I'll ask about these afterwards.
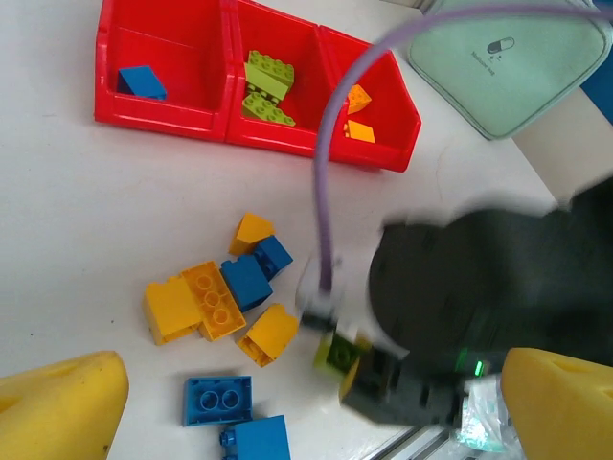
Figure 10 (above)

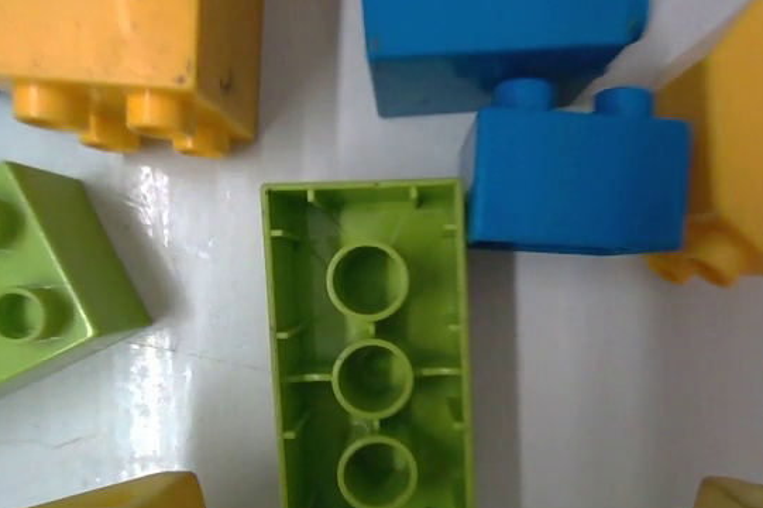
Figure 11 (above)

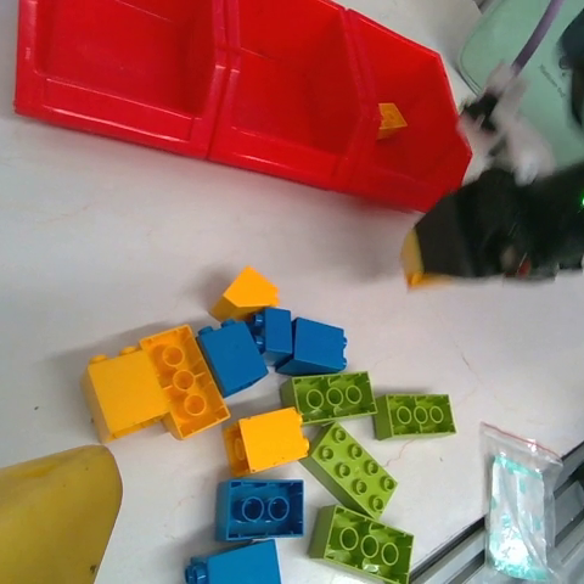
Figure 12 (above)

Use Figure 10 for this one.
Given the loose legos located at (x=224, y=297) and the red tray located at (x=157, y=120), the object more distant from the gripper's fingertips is the red tray.
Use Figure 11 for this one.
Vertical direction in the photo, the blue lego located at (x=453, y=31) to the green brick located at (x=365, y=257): down.
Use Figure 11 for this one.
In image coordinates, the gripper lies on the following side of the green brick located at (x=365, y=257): right.
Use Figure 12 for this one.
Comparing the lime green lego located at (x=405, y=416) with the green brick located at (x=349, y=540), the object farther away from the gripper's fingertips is the lime green lego.
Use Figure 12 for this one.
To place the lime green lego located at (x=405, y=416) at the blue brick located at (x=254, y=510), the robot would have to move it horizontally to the left in the image.
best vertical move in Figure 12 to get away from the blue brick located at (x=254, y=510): up
